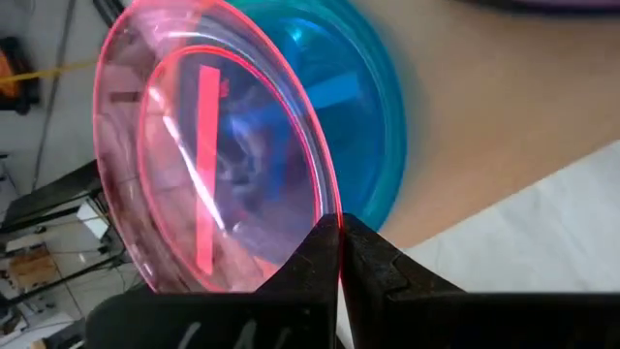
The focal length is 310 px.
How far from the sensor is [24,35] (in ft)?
8.719

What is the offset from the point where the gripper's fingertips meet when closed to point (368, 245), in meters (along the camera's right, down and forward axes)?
(0.004, -0.002, -0.030)

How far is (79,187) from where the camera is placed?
219.6 cm

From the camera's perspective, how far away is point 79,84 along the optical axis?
2.379 meters

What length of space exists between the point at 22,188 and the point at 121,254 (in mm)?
2579

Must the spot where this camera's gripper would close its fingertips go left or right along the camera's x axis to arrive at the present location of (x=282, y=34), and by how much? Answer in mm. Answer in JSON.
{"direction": "left", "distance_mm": 25}

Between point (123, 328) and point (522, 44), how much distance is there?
0.145 meters

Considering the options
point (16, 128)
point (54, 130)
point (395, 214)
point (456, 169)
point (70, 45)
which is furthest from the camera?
point (16, 128)

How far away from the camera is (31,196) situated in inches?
77.96

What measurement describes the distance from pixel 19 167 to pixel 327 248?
4.902 meters

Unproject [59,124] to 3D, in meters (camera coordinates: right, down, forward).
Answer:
(-2.260, -0.474, 2.771)

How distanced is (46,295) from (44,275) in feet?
0.717

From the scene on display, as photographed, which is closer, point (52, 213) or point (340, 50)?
point (340, 50)

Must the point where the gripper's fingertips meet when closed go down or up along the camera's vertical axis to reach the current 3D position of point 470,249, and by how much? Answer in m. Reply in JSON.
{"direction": "down", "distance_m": 0.048}

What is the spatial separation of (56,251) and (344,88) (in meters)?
3.860

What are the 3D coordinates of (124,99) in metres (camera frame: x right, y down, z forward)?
(-0.096, -0.040, 0.159)

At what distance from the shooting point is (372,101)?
0.146 m

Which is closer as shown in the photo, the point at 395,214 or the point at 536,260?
the point at 395,214

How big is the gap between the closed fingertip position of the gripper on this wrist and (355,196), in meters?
0.054

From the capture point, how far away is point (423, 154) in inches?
5.73

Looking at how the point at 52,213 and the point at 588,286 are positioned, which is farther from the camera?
the point at 52,213

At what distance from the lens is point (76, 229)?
8.544ft

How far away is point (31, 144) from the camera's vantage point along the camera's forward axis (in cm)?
326.2

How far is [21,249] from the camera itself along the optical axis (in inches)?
111.49

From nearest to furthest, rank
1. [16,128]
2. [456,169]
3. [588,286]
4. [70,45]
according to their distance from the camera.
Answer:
[456,169], [588,286], [70,45], [16,128]

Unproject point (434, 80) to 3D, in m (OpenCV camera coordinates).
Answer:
(0.053, -0.042, 0.135)
